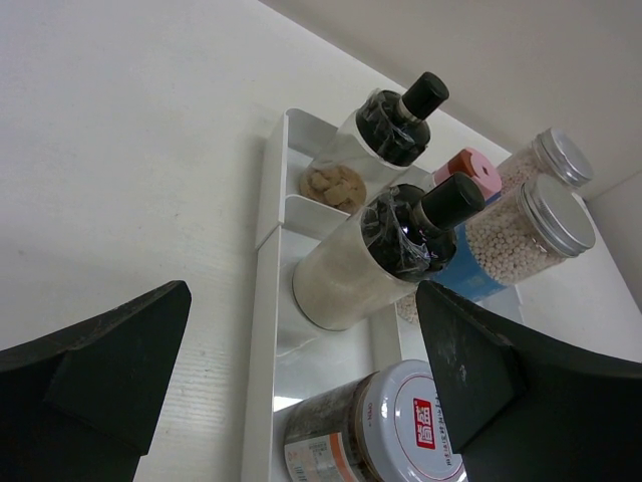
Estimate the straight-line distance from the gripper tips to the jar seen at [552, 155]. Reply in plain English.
About 286 millimeters from the jar seen at [552, 155].
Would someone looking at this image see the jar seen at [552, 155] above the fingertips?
Yes.
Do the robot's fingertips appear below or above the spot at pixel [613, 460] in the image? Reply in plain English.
The robot's fingertips appear above the spot at pixel [613, 460] in the image.
